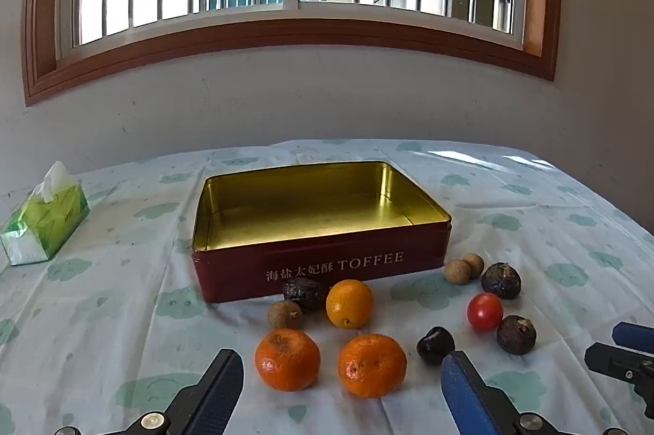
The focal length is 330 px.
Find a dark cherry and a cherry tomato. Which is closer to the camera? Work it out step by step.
Dark cherry: pixel (435, 344), depth ≈ 21.3 cm
Cherry tomato: pixel (485, 311), depth ≈ 23.5 cm
Compare the depths: 21.3 < 23.5
Closer to the camera: dark cherry
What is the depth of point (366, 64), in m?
0.679
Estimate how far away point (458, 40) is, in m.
0.654
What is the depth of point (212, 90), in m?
0.651
